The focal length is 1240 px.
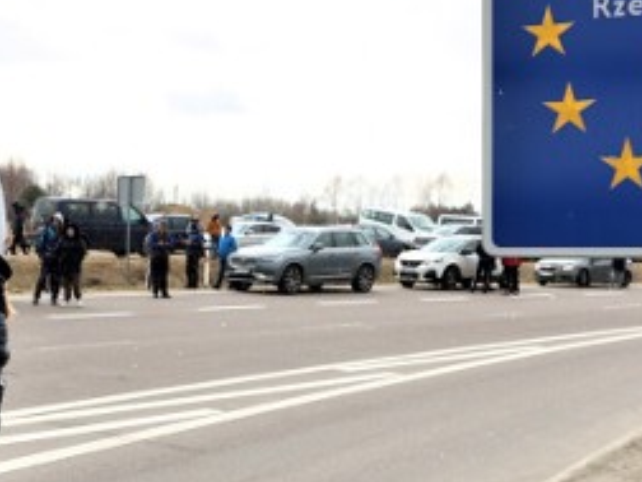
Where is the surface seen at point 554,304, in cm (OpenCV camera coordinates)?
(611, 169, 3335)

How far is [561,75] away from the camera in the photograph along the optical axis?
252 centimetres

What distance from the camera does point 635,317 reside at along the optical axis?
29.3m

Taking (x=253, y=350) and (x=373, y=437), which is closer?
(x=373, y=437)

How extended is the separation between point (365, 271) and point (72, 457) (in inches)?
987

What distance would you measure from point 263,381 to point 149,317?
8.71 metres

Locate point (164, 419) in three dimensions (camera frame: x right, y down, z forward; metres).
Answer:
(-1.57, 1.79, 12.36)

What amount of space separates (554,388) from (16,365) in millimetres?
6957

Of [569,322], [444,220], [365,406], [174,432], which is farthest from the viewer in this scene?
[444,220]

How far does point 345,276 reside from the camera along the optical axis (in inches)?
1360

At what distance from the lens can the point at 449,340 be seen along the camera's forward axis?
72.4 ft

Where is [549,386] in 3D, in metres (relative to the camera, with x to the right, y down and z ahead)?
(2.93, 1.88, 16.32)

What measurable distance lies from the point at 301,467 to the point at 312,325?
43.9ft

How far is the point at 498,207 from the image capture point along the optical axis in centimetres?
257

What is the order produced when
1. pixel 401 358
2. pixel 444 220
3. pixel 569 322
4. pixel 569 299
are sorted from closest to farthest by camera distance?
pixel 401 358 < pixel 569 322 < pixel 569 299 < pixel 444 220

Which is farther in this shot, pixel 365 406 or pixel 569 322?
pixel 569 322

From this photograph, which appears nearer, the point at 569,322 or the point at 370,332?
the point at 370,332

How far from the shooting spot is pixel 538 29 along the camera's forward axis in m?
2.53

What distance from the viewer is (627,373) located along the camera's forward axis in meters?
18.0

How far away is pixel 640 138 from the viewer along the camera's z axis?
2.45 m

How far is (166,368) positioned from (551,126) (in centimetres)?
1436

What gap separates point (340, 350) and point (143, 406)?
676 centimetres

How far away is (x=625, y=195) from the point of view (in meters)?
2.47
